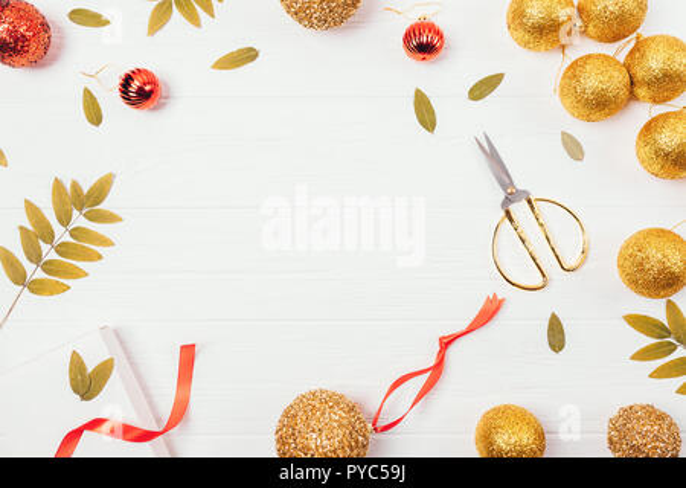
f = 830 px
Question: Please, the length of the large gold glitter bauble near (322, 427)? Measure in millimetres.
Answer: About 71mm.

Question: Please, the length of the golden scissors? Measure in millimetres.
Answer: About 127mm.

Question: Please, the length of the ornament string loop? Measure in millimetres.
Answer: About 146mm.

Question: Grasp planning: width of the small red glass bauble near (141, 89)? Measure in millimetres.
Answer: About 32mm.

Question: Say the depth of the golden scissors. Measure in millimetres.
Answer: About 654mm.

